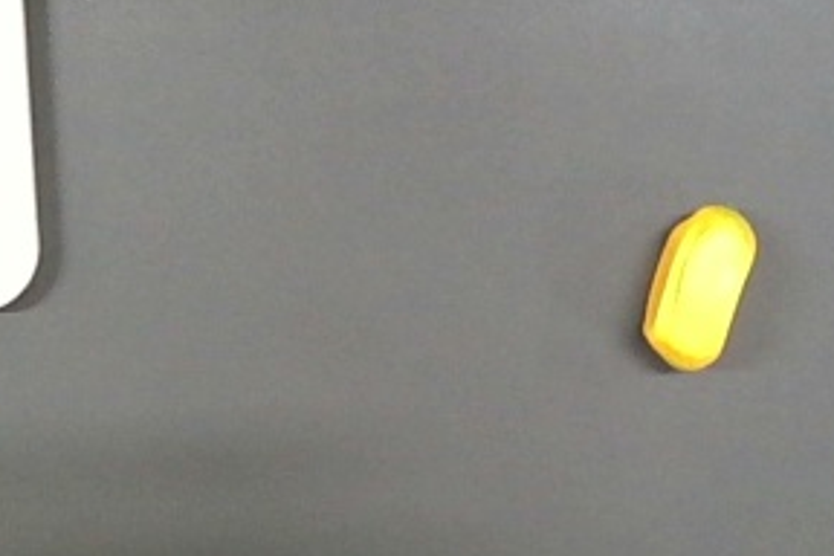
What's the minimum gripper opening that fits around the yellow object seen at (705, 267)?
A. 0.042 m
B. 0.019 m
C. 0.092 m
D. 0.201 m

A

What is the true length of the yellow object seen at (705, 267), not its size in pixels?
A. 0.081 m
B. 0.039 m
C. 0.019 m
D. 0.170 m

A

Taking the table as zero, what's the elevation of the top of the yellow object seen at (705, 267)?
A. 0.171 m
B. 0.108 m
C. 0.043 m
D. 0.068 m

C

